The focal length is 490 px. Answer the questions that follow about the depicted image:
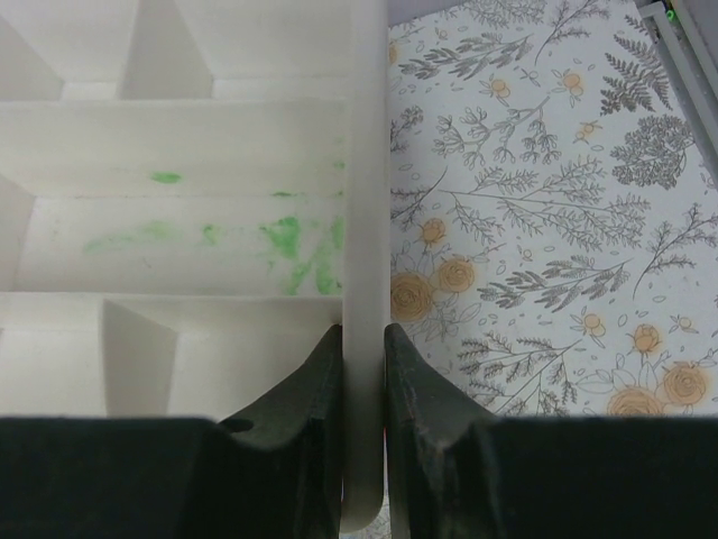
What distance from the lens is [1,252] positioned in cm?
16.8

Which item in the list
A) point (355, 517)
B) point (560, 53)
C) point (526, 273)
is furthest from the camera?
point (560, 53)

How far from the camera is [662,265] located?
351 mm

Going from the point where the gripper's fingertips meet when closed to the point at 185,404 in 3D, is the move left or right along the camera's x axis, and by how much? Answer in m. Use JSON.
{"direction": "left", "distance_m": 0.057}

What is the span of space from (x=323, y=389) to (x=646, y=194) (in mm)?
361

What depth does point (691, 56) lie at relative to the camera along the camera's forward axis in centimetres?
38.4

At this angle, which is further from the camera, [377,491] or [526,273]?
[526,273]

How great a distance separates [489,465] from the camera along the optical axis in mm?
33

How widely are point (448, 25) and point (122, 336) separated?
38.7 cm

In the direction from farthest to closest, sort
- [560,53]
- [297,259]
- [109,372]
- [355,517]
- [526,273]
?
[560,53] → [526,273] → [297,259] → [109,372] → [355,517]

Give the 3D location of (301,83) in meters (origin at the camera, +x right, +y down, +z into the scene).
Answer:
(-0.022, -0.072, 0.188)

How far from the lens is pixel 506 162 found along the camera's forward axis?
38.5 centimetres

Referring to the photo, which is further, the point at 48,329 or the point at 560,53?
the point at 560,53

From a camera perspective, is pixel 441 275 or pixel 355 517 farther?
pixel 441 275

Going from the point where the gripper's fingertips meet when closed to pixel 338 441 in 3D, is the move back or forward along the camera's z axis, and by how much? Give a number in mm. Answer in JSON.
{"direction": "back", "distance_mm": 50}

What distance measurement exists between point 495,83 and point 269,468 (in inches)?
16.15

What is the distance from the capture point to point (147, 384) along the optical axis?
14.8 centimetres

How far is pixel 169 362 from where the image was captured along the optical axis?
0.16m

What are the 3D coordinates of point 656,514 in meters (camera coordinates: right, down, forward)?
(0.019, 0.015, 0.029)

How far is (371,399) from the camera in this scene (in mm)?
113

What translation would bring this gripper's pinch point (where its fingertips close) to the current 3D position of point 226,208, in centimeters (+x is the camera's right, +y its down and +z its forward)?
(-4.8, -4.1, 2.0)

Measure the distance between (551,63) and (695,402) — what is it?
0.921ft

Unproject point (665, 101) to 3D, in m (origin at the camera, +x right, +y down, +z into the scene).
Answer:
(0.241, -0.132, 0.374)

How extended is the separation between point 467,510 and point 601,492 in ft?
0.04

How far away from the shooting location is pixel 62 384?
0.539 ft

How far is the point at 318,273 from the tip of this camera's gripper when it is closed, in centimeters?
3.0

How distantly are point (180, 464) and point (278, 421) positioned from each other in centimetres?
4.5
